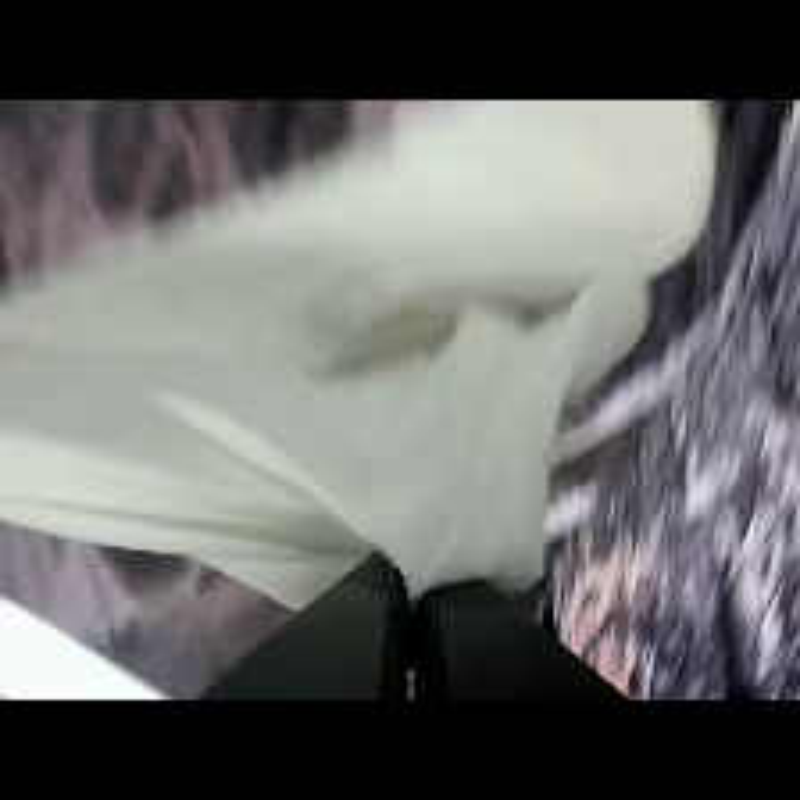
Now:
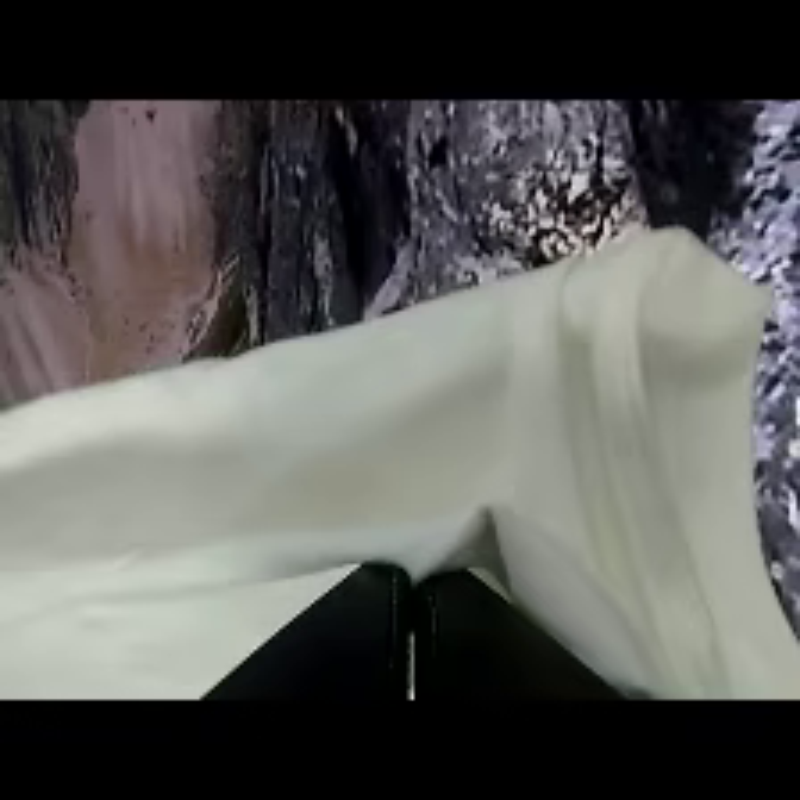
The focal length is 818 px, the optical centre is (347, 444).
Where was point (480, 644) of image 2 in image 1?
on the gripper
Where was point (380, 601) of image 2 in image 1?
on the gripper
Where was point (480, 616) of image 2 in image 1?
on the gripper
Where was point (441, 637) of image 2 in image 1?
on the gripper
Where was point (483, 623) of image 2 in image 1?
on the gripper
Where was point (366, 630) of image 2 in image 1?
on the gripper
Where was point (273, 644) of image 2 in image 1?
on the gripper
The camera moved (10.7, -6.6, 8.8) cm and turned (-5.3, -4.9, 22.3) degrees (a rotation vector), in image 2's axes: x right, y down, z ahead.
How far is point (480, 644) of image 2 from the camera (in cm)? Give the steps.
In image 1: it moves with the camera, so can't triangulate
Depth by eye ≈ 11.6 cm
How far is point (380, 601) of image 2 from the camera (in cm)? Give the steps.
In image 1: it moves with the camera, so can't triangulate
Depth by eye ≈ 13.3 cm
